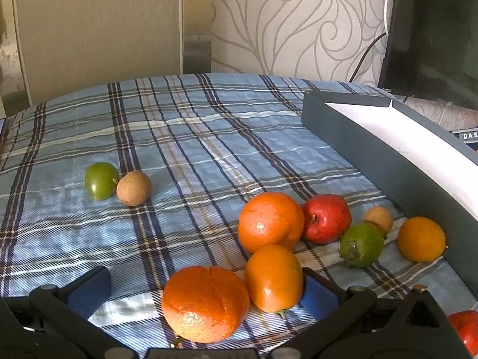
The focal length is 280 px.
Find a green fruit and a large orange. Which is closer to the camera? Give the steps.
Green fruit: at (360, 246), depth ~ 14.9 cm
Large orange: at (204, 302), depth ~ 11.2 cm
Compare the depths: 11.2 < 14.9
Answer: large orange
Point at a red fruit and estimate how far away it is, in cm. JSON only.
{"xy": [327, 211], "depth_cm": 15.8}
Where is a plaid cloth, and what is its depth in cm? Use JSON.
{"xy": [215, 140], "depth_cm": 27.8}
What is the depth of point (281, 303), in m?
0.12
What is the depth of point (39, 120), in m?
0.31
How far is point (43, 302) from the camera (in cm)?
8.4
